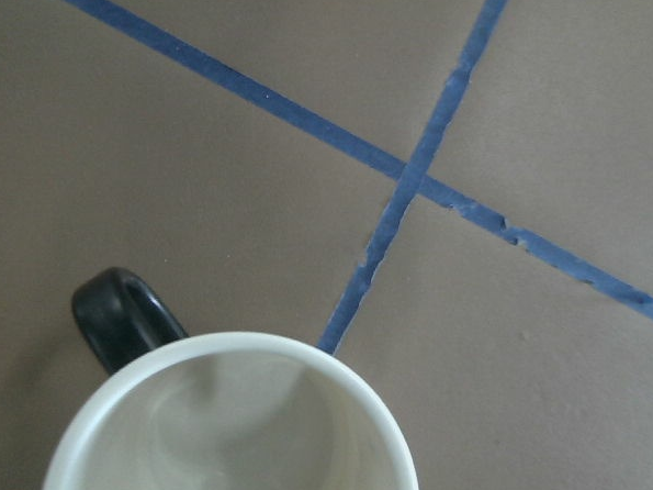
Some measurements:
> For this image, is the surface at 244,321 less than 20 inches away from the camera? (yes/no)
yes
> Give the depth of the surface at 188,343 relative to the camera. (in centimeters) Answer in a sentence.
The distance between the lens and the surface at 188,343 is 14.7 centimeters.
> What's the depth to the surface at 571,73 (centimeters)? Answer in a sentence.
Looking through the camera, the surface at 571,73 is about 25.6 centimeters away.
